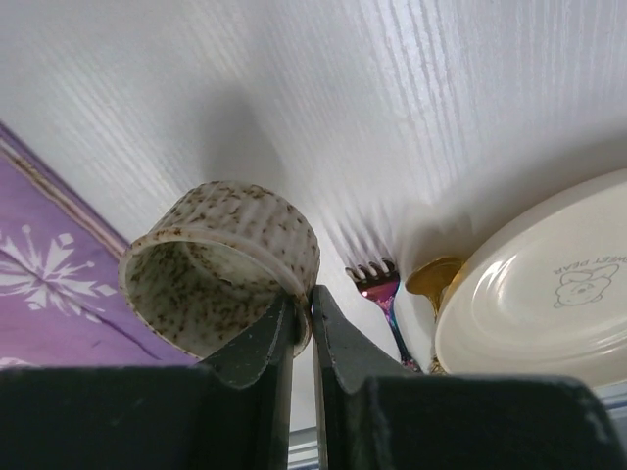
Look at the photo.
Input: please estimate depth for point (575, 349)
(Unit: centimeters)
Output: Maybe 28 centimeters.
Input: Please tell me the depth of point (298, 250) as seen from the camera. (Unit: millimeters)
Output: Roughly 134 millimeters.
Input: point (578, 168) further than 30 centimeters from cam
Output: No.
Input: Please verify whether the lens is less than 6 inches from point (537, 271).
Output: No.
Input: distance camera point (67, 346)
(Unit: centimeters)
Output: About 25 centimeters from the camera.
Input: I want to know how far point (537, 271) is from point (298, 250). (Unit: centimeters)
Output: It comes to 17 centimeters.
